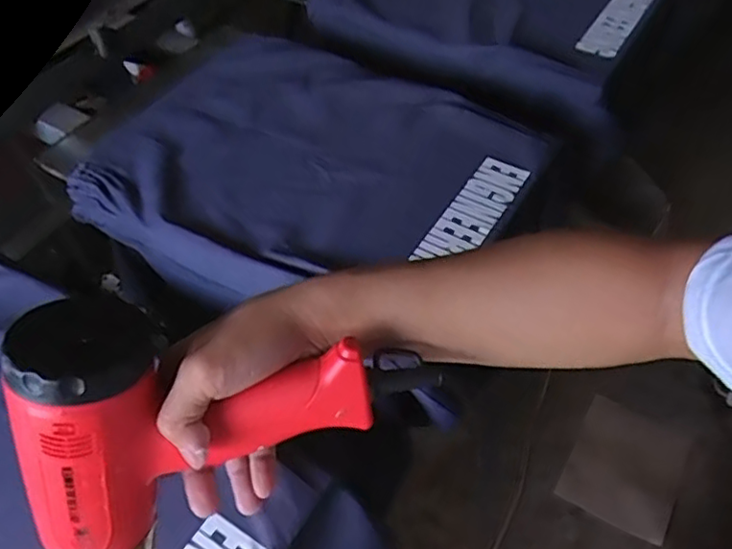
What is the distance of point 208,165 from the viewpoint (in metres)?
0.830

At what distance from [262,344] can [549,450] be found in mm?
1320

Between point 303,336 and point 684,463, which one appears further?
point 684,463

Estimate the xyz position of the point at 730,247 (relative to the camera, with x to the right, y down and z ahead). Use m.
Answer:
(0.198, -0.015, 0.341)

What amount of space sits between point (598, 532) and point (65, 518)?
52.75 inches

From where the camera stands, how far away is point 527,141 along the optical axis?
83.1 cm

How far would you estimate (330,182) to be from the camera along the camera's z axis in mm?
814

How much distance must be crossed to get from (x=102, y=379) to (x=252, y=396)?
80mm

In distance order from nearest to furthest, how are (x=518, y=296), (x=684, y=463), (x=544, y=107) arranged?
(x=518, y=296), (x=544, y=107), (x=684, y=463)

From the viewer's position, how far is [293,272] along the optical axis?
0.706 metres

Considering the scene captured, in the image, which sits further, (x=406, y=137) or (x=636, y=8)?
(x=636, y=8)

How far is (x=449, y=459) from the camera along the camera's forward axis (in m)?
1.478

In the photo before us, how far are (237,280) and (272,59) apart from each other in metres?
0.434

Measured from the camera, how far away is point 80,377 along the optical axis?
29.8cm

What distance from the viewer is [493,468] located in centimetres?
148.0

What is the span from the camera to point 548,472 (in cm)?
148.3

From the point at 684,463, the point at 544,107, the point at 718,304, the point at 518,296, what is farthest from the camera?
the point at 684,463

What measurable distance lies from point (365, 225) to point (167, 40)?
581mm

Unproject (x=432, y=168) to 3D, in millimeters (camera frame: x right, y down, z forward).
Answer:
(86, -137, 811)

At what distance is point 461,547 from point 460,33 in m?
1.044

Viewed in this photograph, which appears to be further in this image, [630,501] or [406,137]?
[630,501]

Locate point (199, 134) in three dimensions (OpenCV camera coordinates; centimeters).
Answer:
(-23.2, -19.4, 87.4)

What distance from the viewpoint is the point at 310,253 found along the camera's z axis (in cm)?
73.5
